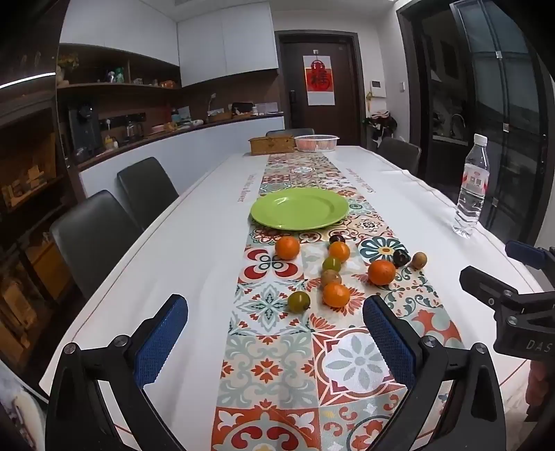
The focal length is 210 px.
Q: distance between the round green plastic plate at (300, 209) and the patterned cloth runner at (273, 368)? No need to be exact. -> 36cm
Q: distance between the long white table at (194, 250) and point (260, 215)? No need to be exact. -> 15cm
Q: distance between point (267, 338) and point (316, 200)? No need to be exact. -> 37cm
